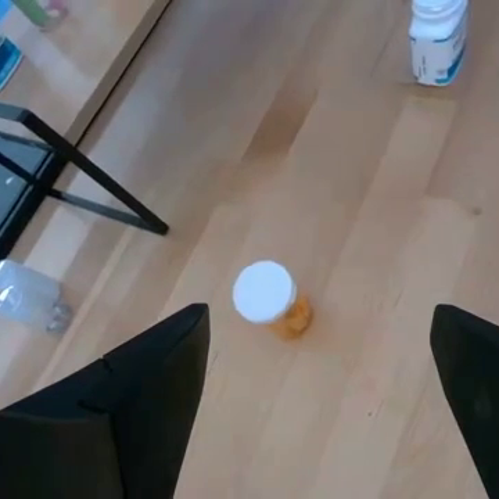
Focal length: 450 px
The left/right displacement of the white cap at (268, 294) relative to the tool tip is 1.8 centimeters left.
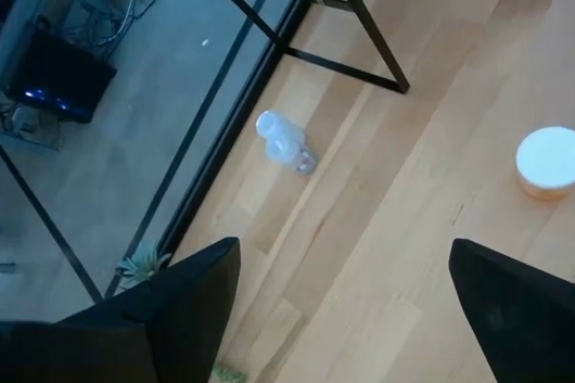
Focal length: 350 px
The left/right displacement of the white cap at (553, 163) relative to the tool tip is 16.2 centimeters right.
